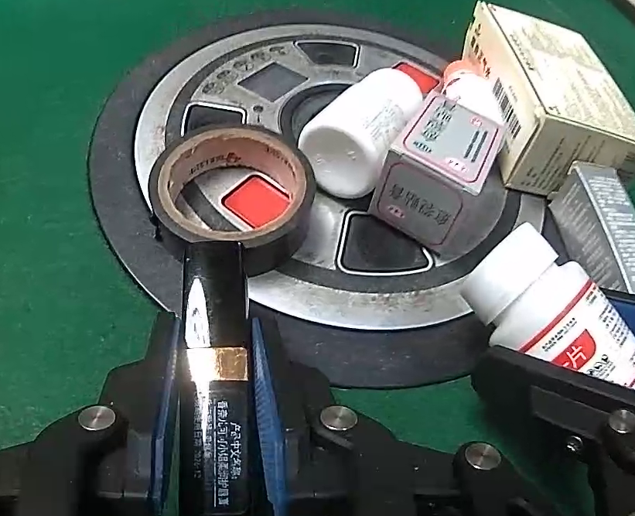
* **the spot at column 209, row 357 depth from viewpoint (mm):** 115
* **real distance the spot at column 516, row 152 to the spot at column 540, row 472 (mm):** 128
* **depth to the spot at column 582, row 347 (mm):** 109
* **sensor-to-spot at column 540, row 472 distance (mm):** 138
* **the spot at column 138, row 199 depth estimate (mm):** 173
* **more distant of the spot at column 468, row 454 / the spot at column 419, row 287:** spot at column 419, row 287
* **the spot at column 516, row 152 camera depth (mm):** 192
